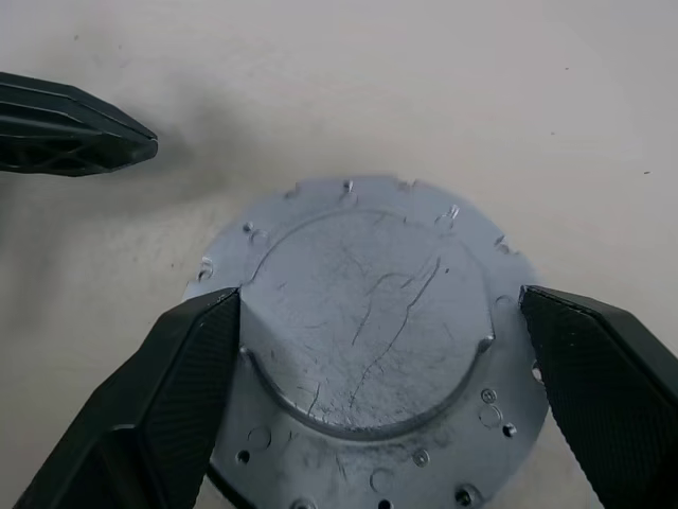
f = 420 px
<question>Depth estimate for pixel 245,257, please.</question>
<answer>Approximately 0.106 m</answer>
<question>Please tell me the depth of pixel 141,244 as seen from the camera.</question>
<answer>Approximately 0.160 m</answer>
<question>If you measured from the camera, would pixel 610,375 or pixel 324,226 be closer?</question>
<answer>Pixel 610,375</answer>
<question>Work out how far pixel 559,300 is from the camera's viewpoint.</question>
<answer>Approximately 0.085 m</answer>
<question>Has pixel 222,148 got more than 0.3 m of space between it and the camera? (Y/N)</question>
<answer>N</answer>
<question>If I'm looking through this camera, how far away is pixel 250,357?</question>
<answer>Approximately 0.093 m</answer>
